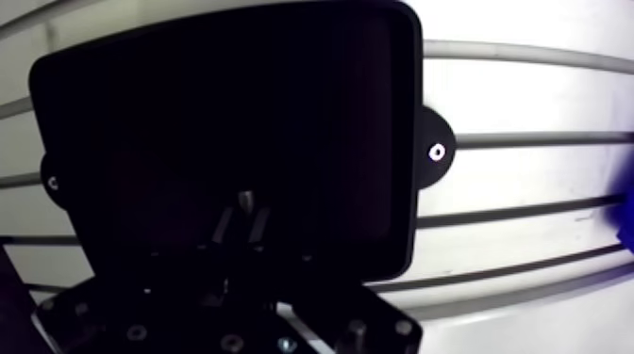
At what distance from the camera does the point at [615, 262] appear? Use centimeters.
Depth: 23 centimeters.
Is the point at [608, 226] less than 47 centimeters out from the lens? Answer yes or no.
yes
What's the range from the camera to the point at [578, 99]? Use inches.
Maybe 7 inches.
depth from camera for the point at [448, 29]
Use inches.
I'd say 6 inches.
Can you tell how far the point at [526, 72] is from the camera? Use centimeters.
Roughly 16 centimeters from the viewpoint.
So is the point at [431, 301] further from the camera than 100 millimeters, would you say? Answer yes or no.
yes
